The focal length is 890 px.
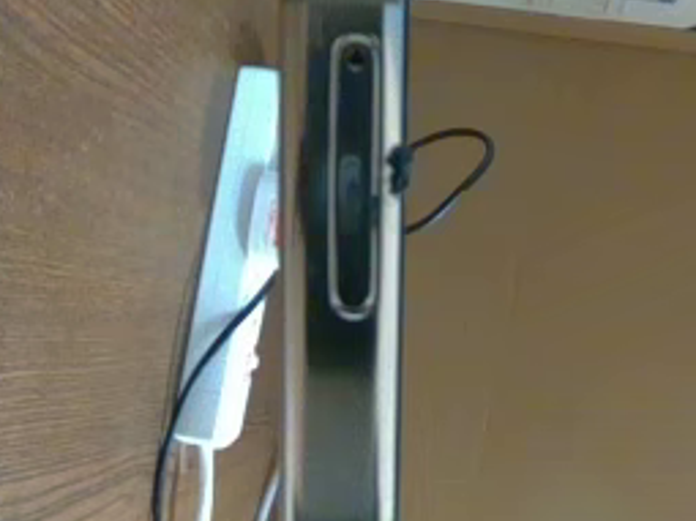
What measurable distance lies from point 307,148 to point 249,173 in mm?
413

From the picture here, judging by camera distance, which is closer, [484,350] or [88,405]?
[88,405]

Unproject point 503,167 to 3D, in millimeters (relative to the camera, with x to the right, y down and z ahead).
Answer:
(151, -88, 869)

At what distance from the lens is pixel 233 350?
0.474m

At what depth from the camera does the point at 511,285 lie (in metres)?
0.849

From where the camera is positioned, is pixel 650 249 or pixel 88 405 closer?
pixel 88 405

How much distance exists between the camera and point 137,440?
1.377 ft

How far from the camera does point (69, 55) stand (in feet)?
1.001

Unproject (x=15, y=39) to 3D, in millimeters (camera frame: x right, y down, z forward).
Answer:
(-100, -66, 272)

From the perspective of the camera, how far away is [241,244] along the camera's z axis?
0.471 metres

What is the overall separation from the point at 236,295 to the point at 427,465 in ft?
1.409

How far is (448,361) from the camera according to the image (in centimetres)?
84.9

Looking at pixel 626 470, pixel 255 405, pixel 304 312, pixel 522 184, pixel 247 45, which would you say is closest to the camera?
pixel 304 312

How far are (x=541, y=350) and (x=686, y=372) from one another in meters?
0.134

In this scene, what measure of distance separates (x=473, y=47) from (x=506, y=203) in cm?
16.1

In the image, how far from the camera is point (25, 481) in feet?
1.041

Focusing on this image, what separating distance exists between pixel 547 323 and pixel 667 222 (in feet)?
0.482

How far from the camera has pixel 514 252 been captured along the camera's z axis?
2.802ft

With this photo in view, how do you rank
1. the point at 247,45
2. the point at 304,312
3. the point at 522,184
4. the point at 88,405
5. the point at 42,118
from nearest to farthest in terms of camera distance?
the point at 304,312, the point at 42,118, the point at 88,405, the point at 247,45, the point at 522,184

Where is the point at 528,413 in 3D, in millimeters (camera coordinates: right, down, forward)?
(171, 145, 830)

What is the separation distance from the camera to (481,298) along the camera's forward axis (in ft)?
2.795

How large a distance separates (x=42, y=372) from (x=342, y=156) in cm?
27.9

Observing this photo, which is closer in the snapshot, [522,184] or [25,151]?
[25,151]
